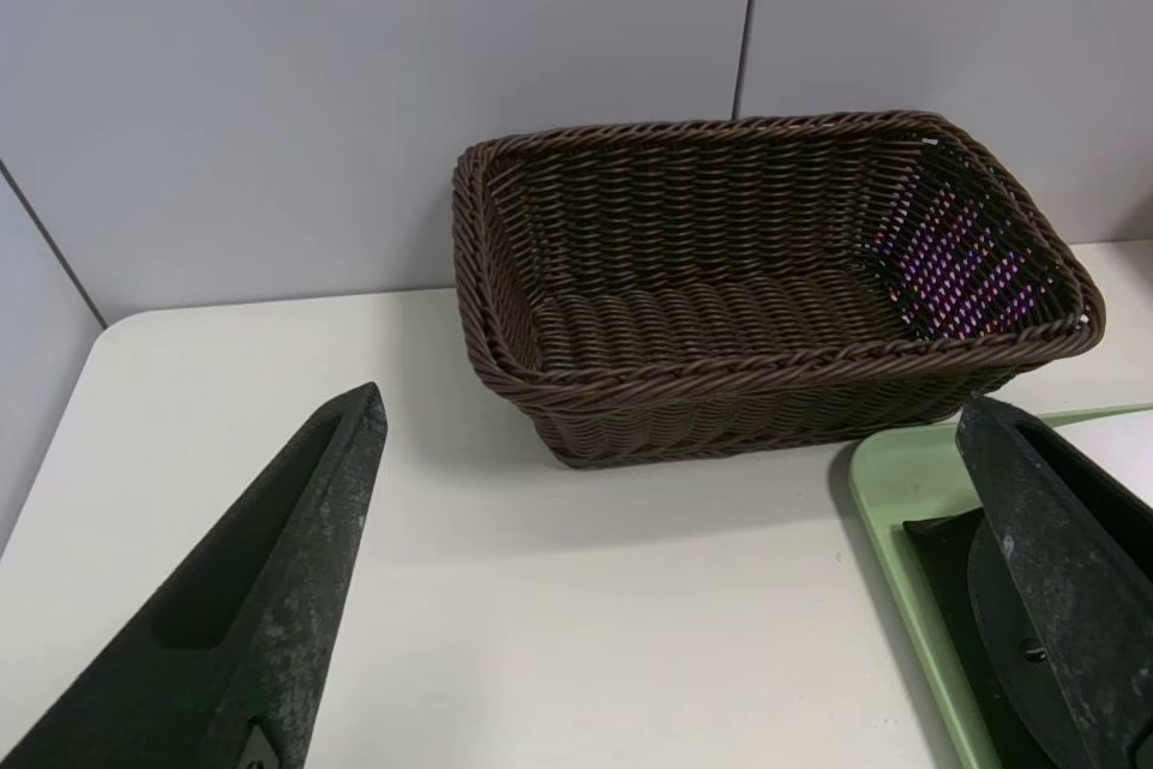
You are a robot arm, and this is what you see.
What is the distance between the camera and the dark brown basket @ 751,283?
50.0 centimetres
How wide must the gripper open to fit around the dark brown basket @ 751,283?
19.0 centimetres
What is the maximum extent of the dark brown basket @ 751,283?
29.6 centimetres
